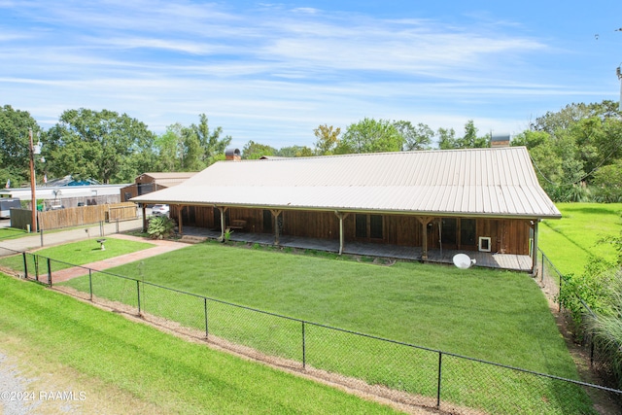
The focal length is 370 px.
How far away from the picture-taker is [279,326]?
904 cm

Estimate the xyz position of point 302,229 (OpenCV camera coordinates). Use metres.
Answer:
(-0.45, 1.21, 19.86)

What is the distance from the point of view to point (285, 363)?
7352 millimetres

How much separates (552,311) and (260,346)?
25.0ft

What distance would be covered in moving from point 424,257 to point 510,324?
19.1ft

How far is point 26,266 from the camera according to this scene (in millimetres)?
14094

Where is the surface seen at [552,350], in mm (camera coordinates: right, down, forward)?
(4988, 2951, 7570)

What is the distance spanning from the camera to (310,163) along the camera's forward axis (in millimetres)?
23438

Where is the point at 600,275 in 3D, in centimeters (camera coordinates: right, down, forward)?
(682, 161, 865)

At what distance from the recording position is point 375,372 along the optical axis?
6.84 m

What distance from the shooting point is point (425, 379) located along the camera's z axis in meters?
6.59

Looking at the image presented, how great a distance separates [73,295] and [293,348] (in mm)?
8075

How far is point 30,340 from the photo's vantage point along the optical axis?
8.62 meters

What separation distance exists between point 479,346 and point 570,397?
1.88m

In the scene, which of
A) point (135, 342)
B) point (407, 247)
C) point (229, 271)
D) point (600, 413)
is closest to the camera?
point (600, 413)

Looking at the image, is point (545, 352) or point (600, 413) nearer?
point (600, 413)

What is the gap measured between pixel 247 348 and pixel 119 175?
196ft

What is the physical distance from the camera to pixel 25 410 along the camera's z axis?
20.4 ft

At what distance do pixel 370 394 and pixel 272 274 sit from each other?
7.48 metres

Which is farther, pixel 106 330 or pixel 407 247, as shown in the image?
pixel 407 247

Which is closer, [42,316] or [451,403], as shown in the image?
[451,403]

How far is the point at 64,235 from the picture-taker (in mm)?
23875

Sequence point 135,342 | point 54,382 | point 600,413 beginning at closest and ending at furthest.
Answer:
point 600,413
point 54,382
point 135,342
